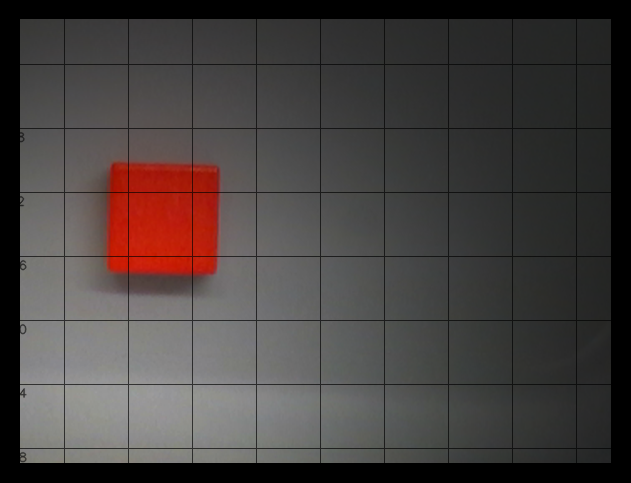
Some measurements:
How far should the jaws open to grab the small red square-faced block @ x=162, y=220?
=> About 4.5 centimeters, judging by the image.
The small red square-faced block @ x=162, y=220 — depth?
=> Maybe 41.3 centimeters.
